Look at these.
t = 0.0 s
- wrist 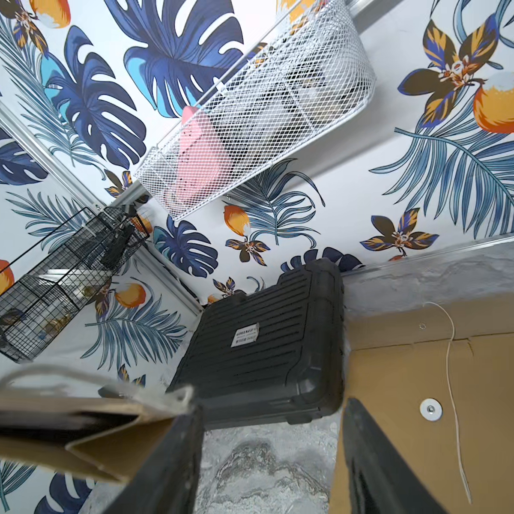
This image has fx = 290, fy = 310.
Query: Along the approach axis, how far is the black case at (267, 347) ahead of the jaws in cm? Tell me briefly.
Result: About 31.4 cm.
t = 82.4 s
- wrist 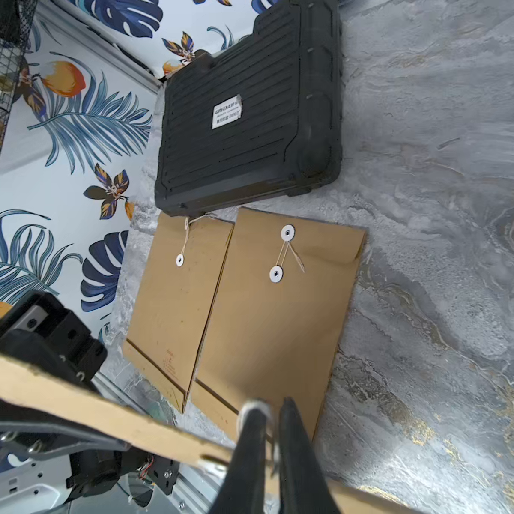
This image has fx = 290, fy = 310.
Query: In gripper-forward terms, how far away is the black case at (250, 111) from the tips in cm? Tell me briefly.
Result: It's 42.0 cm.
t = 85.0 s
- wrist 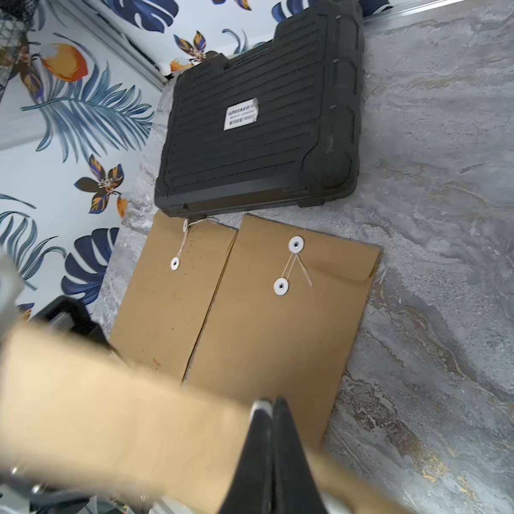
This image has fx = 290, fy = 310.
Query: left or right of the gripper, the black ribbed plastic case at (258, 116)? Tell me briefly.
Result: The black ribbed plastic case at (258, 116)? left.
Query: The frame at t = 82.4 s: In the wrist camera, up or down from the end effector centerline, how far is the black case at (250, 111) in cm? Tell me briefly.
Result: Move 7.0 cm up.
